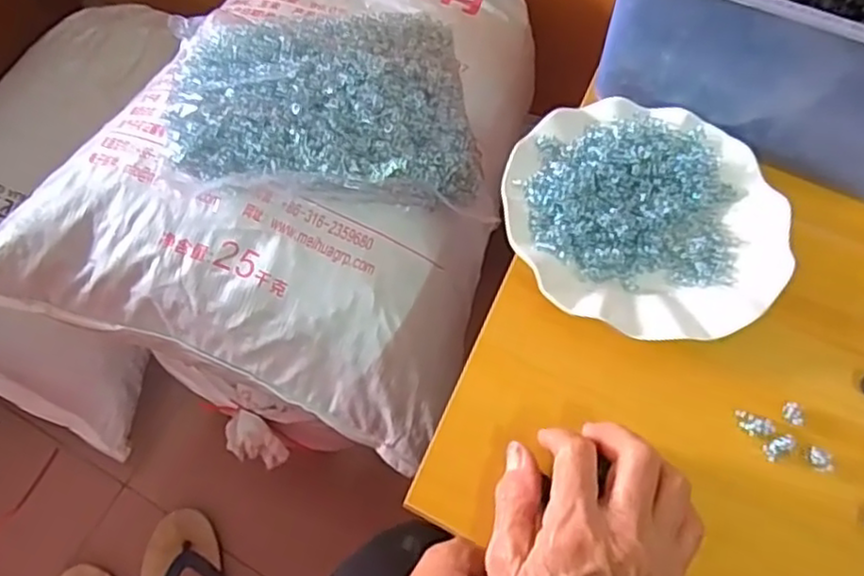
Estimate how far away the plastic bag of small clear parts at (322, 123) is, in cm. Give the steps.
Opposite edges: (164, 118), (469, 120)
True size ≈ 27.0 cm
Apparent size = √((469 - 164)² + (120 - 118)²) = 305 px
Focal length ≈ 670 px
Distance from the camera = focal length · true size / apparent size = 670 · 27.0 / 305 = 59.3 cm
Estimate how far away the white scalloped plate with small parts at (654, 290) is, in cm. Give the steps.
Opposite edges: (503, 215), (792, 215)
True size ≈ 19.9 cm
Apparent size = 792 - 503 = 289 px
Distance from the camera = focal length · true size / apparent size = 670 · 19.9 / 289 = 46.1 cm
